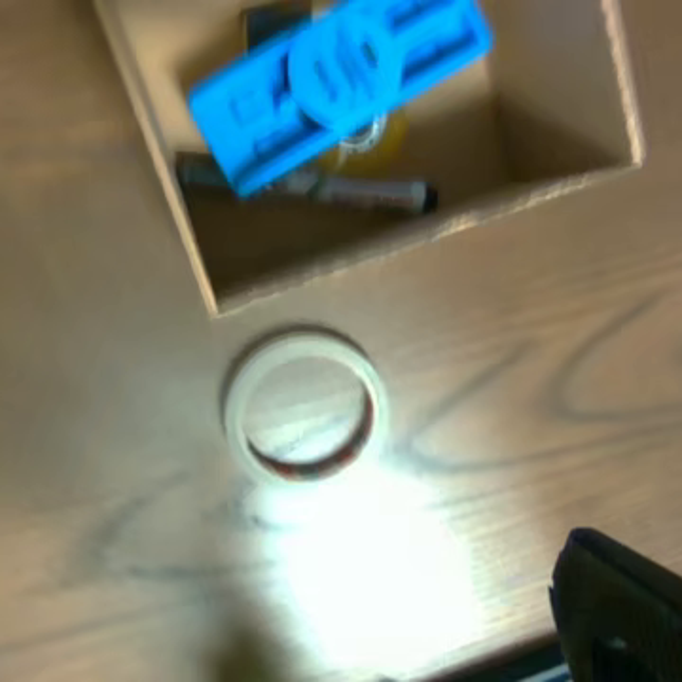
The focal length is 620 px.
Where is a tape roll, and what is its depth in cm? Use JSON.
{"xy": [292, 347], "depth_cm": 34.5}
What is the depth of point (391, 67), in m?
0.285
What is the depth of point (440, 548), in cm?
38.8
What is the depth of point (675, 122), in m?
0.353
